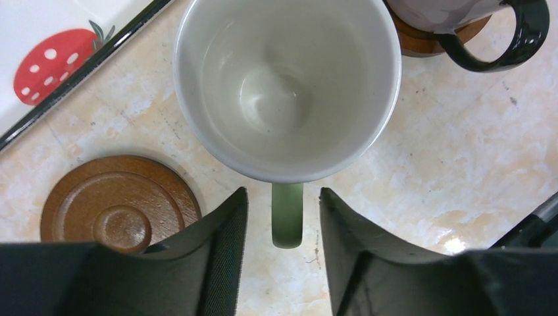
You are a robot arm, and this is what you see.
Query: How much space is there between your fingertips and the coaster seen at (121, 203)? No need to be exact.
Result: around 13 cm
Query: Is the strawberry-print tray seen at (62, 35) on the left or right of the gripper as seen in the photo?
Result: left
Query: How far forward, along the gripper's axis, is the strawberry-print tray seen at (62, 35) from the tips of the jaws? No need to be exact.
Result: around 11 cm
